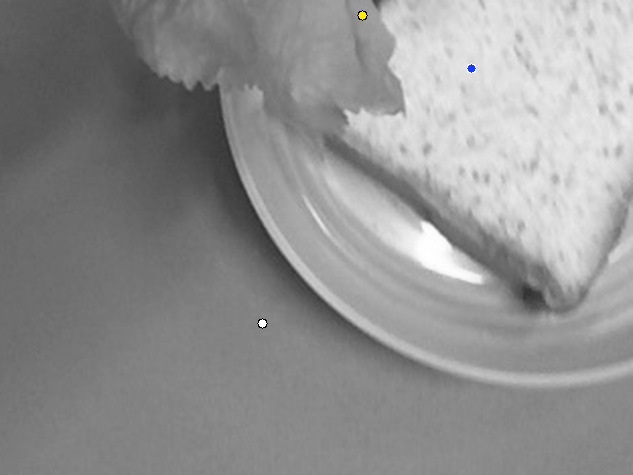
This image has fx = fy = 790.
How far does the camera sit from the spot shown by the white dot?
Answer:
26.7 centimetres
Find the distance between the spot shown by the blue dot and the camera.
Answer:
26.3 centimetres
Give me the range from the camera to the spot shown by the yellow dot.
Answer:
17.0 centimetres
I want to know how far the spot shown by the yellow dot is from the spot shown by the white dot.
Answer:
12.7 centimetres
